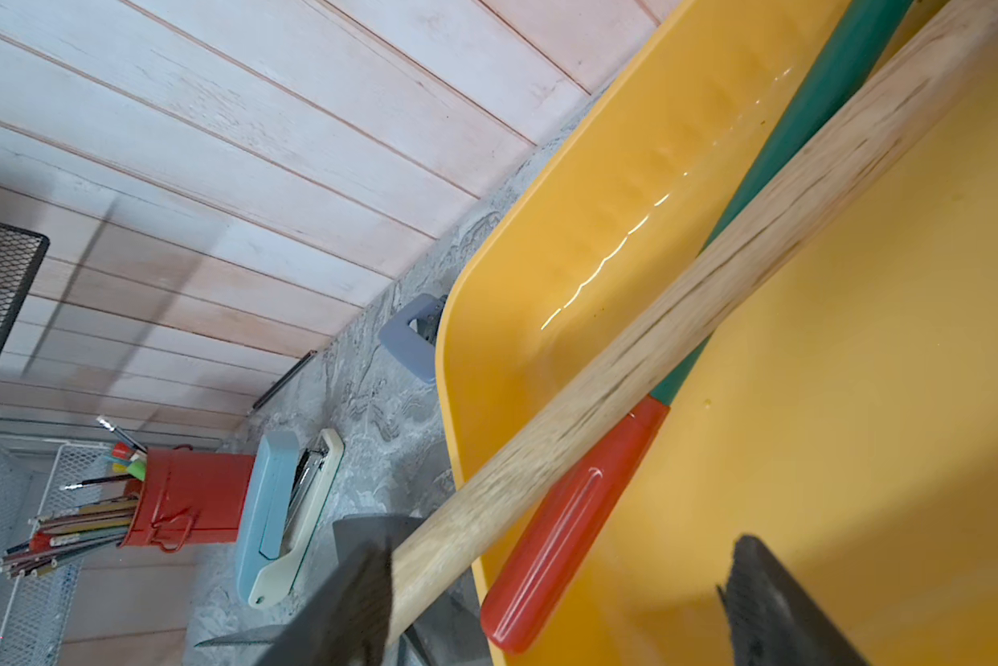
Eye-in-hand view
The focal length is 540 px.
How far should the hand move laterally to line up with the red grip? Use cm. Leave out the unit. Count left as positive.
0.5

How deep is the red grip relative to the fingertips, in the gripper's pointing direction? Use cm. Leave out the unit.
8.3

